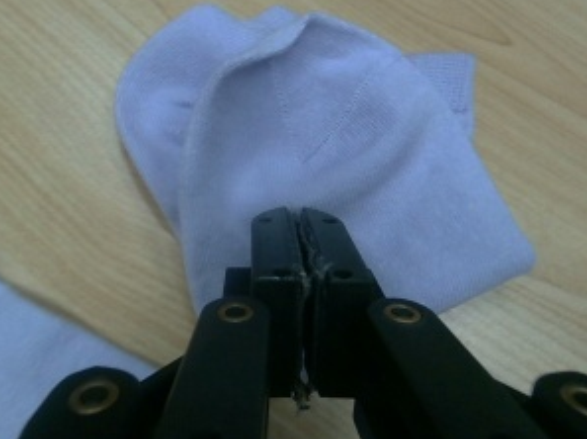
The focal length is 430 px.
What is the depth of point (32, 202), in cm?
11.2
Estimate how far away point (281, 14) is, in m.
0.14
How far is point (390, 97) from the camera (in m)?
0.10
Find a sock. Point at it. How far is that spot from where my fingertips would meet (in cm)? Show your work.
Where the fingertips would meet: pixel (284, 252), depth ≈ 11.2 cm
Sock: pixel (325, 131), depth ≈ 10.4 cm
Ahead = object depth - fingertip depth = 10.4 - 11.2 = -0.8 cm
Right of the fingertips ≈ 0.9 cm
Down from the fingertips ≈ -3.0 cm
Distance = √(ahead² + right² + down²) = √((-0.8)² + 0.9² + (-3.0)²) = 3.2 cm
